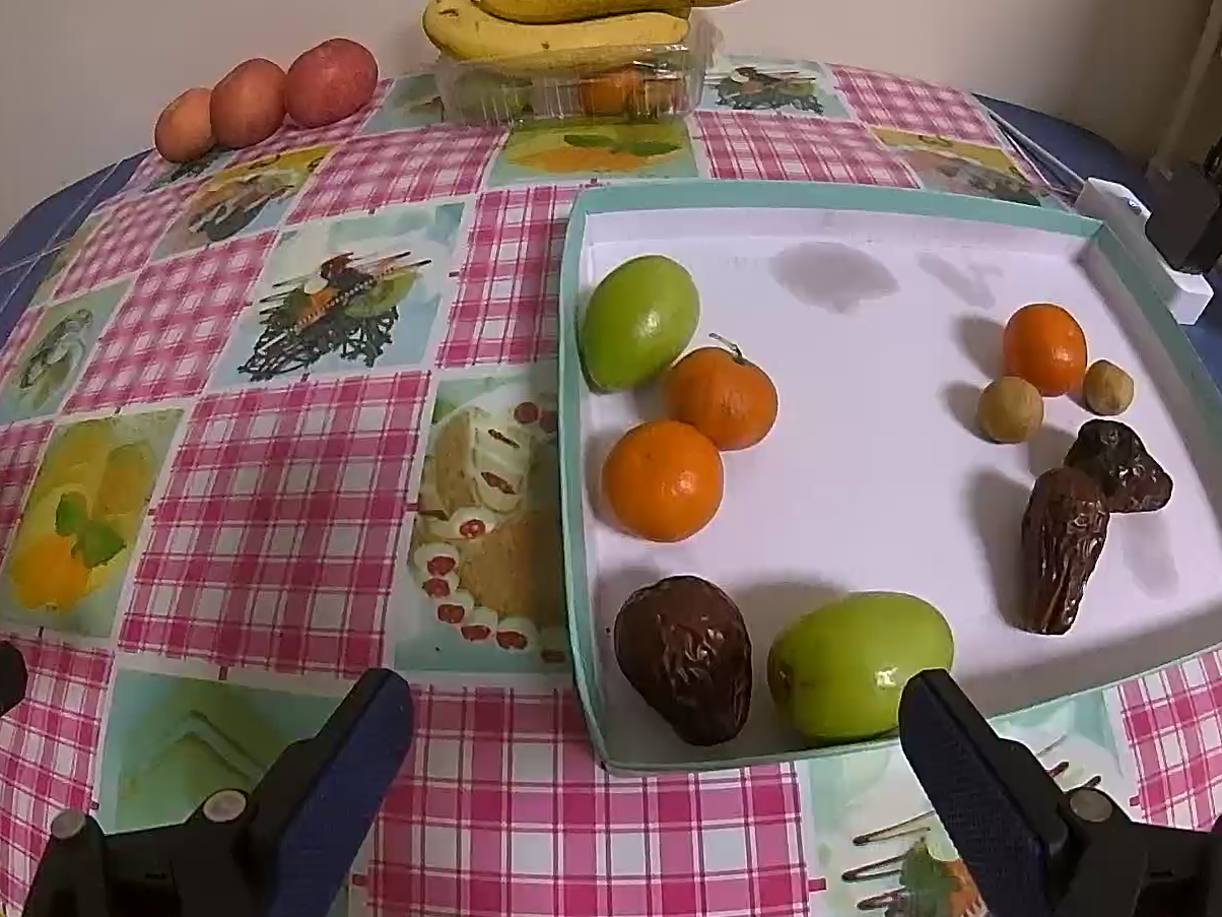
[request] Determine the physical width of the dark avocado seen at (x=683, y=656). Use millimeters.
[reply] 44 mm.
[request] the depth at the teal-rimmed white tray seen at (x=574, y=454) (millimeters)?
[reply] 188 mm.
